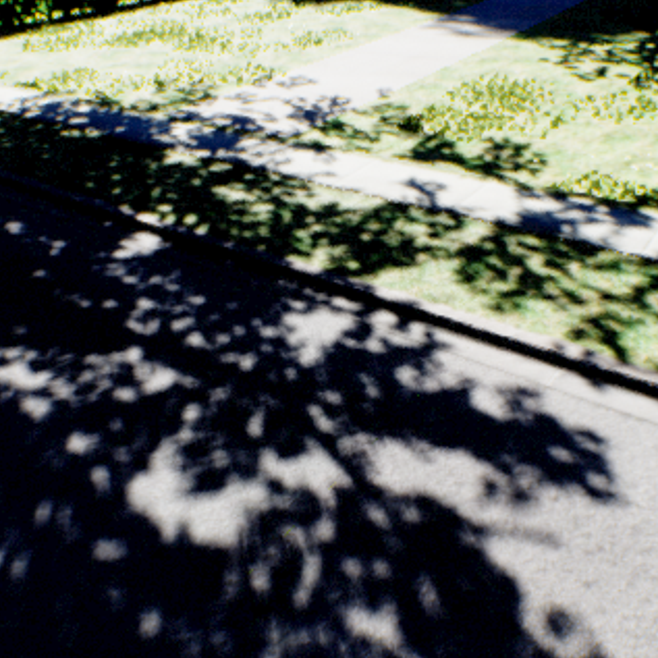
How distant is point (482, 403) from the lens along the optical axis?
5317 mm

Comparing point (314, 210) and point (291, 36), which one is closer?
point (314, 210)

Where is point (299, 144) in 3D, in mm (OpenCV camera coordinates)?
(-461, -2906, 10585)

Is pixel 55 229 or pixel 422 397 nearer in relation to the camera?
pixel 422 397

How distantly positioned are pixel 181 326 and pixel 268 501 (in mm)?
2491

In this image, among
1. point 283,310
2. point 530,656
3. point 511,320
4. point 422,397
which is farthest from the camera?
point 283,310

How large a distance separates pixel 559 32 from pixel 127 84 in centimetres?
1097

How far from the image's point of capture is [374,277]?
689 cm

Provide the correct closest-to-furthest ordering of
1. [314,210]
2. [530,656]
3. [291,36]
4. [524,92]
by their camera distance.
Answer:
[530,656] → [314,210] → [524,92] → [291,36]

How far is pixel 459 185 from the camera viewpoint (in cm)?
886

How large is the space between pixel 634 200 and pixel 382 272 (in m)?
3.75

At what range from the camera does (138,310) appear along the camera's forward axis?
6.76 meters

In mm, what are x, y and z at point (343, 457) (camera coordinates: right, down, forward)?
(106, 950, 4859)

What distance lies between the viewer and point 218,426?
520 centimetres

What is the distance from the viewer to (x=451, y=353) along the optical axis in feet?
19.4

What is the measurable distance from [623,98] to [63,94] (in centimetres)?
1127

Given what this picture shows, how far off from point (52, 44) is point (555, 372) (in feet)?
62.5

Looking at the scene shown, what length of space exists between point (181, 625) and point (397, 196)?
245 inches

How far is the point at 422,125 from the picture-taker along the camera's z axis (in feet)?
36.9

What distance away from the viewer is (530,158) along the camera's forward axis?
9.86 meters

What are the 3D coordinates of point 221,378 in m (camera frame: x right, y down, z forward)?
(-0.93, 0.44, 5.73)

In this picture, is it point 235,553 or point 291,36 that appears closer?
point 235,553

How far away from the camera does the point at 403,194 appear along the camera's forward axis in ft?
28.6
